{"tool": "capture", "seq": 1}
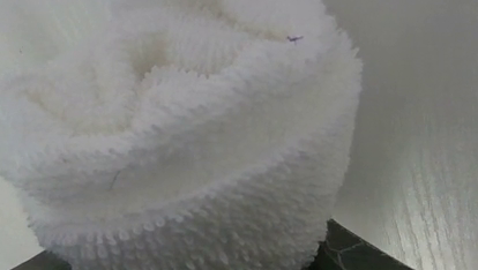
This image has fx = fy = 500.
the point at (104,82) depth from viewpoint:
9.0 cm
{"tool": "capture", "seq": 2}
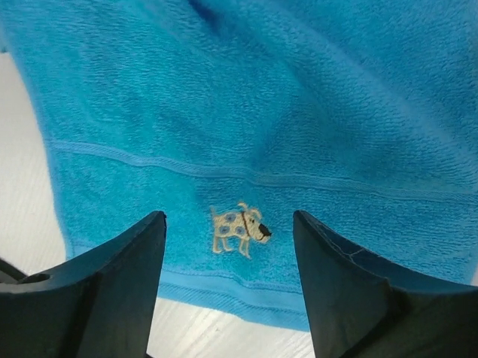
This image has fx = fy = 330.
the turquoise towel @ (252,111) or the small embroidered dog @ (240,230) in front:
the turquoise towel
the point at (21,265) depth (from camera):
24.4 cm
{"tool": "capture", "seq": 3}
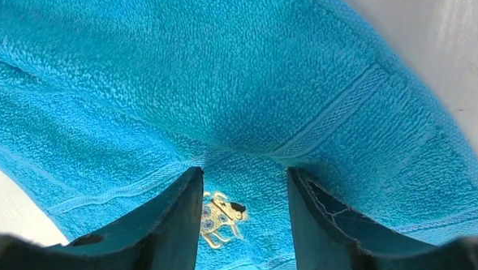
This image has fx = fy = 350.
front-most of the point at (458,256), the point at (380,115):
the point at (458,256)
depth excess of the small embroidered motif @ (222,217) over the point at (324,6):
5.7 cm
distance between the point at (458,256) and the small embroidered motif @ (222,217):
13.7 cm
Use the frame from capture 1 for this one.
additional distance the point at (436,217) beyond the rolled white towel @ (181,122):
5.9 cm
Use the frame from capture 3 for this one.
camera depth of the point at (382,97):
11.8 cm
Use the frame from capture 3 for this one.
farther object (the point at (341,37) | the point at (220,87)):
the point at (220,87)
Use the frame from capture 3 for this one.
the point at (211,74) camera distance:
13.3 cm
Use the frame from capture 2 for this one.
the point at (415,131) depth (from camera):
14.6 cm
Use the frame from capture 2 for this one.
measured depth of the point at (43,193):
21.1 cm
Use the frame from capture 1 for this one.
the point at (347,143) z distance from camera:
9.4 cm
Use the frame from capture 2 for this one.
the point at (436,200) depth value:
15.5 cm
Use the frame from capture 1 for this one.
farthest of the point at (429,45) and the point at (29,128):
the point at (429,45)
